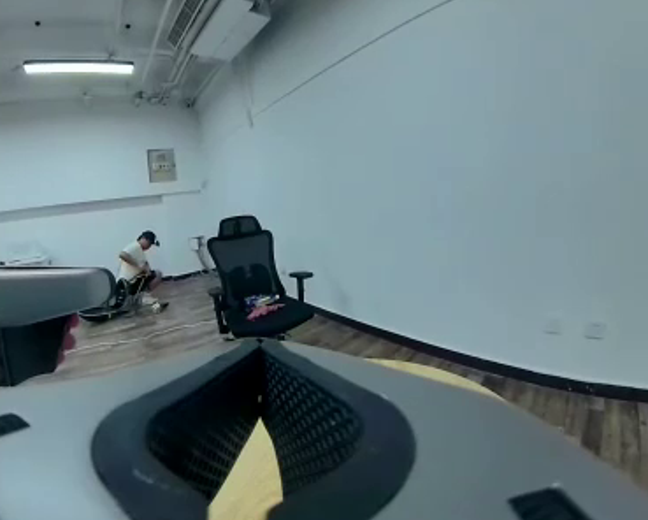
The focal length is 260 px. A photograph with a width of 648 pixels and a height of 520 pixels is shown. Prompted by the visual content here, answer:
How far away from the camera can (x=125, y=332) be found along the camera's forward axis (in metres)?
2.139

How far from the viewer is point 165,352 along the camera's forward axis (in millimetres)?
1906

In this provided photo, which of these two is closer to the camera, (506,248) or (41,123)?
(506,248)

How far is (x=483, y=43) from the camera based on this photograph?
3.533 feet

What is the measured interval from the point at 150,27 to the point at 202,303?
3.396m

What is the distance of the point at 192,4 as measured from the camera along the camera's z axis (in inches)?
55.04

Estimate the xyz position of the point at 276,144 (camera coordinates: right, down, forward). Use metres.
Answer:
(-0.443, -1.141, 2.443)

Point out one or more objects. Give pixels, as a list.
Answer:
- yellow tabletop (246, 480)

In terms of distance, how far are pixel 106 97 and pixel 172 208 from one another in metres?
2.104

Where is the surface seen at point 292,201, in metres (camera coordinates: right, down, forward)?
(-0.291, -0.557, 2.476)

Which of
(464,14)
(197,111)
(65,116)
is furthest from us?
(197,111)

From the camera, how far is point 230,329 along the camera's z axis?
4.772 feet

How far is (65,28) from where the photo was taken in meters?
1.295

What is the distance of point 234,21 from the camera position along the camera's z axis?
1.704 metres

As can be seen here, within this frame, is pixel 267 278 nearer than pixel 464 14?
No

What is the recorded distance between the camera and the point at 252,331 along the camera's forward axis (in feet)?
4.673

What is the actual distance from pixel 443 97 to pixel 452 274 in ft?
3.376

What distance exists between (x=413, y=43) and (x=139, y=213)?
13.133 ft
